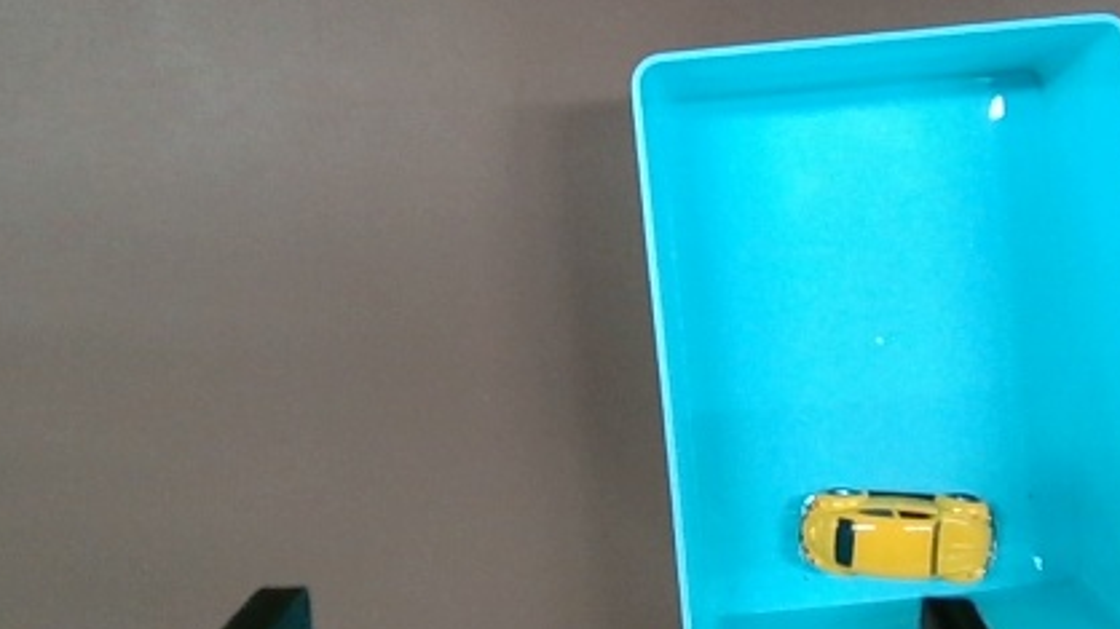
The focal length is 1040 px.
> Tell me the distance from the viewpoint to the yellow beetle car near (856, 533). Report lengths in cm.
56.4 cm
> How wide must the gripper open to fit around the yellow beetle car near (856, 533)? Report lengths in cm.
4.5 cm
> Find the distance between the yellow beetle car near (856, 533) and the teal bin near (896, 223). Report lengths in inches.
6.9 in
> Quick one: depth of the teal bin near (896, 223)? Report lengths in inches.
23.3 in
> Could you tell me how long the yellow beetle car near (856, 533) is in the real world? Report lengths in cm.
10.4 cm
